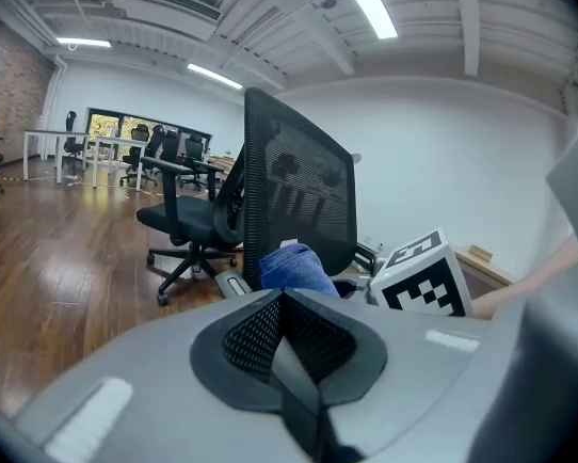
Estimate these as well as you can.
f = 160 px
Give the 3D distance separating pixel <298, 94> and pixel <197, 284>. No need to be exact.

about 3.7 meters

I'm trying to figure out if pixel <180, 120> or pixel <298, 94> is closer to the camera. Which?

pixel <298, 94>

Depth to pixel <154, 95>, please. No need to be exact.

about 2.3 meters

For this image, is the camera closer to pixel <177, 112> or not, when compared with pixel <218, 271>?

no

Can you see whether pixel <385, 216> or pixel <197, 284> is farther from the camera?

pixel <385, 216>

Measure how far pixel <180, 120> and pixel <154, 95> are from each other. No need to be exact.

about 1.0 meters

Now find how far pixel <177, 112> is from pixel <218, 271>. No need to be exact.

about 4.5 meters

